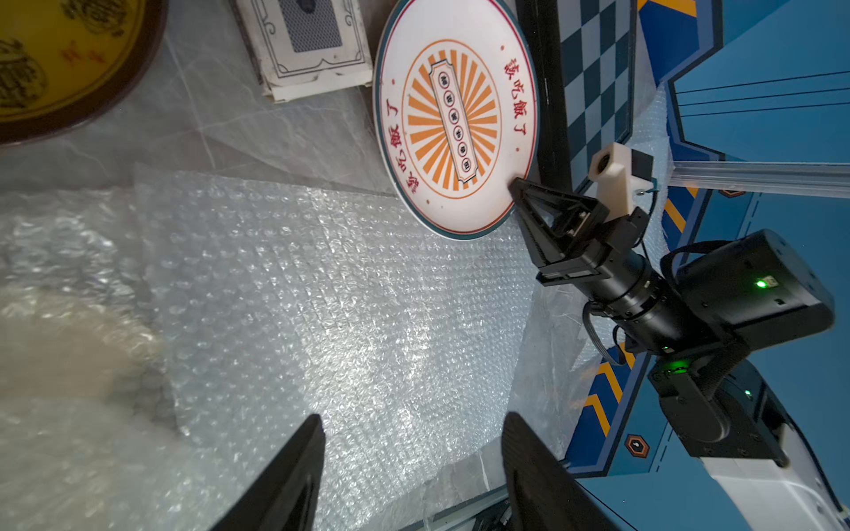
1. Should the hand be moved left or right to match up with the small white card at [307, 46]? Tell me briefly.
Should be left.
2. how about the small white card at [307, 46], up or down from the gripper axis in the gripper cam? Answer in a sentence.
Go up to aim at the small white card at [307, 46].
3. Give the along-axis distance from the fingertip plane to the small white card at [307, 46]. No need to be exact. Tell me briefly.
12 centimetres along the approach axis.
